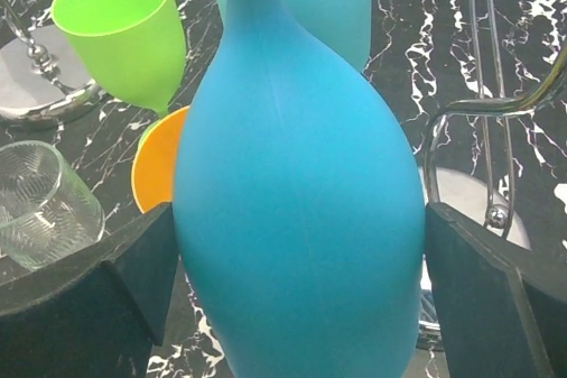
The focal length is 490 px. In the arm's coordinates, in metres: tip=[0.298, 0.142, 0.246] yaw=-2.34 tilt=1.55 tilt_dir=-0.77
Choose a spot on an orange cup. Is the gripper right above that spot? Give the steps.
Orange cup: pixel (152, 167)
Where the gripper would land: (284, 207)
Error right in the picture ~ -0.080 m
Error up in the picture ~ 0.076 m
Picture right, in the arm's axes = (cos(yaw), sin(yaw)) = (cos(-2.34), sin(-2.34)) = (-0.696, -0.718)
Picture up, in the arm's axes = (-sin(yaw), cos(yaw)) = (0.718, -0.696)
Move = error right * picture right + error up * picture up = -0.080 * (-0.696, -0.718) + 0.076 * (0.718, -0.696) = (0.110, 0.005) m
New position = tip + move = (0.298, 0.142) + (0.110, 0.005) = (0.408, 0.147) m
Distance to move = sqrt(0.110**2 + 0.005**2) = 0.110 m
Lined up (within 0.02 m)? 0.110 >= 0.02, so no
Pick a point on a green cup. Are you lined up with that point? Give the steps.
Green cup: pixel (115, 38)
Where the gripper would land: (284, 207)
Error right in the picture ~ -0.122 m
Error up in the picture ~ 0.176 m
Picture right, in the arm's axes = (cos(yaw), sin(yaw)) = (cos(-2.34), sin(-2.34)) = (-0.696, -0.718)
Picture up, in the arm's axes = (-sin(yaw), cos(yaw)) = (0.718, -0.696)
Move = error right * picture right + error up * picture up = -0.122 * (-0.696, -0.718) + 0.176 * (0.718, -0.696) = (0.211, -0.035) m
New position = tip + move = (0.298, 0.142) + (0.211, -0.035) = (0.509, 0.107) m
Distance to move = sqrt(0.211**2 + (-0.035)**2) = 0.214 m
Lined up (within 0.02 m)? 0.214 >= 0.02, so no
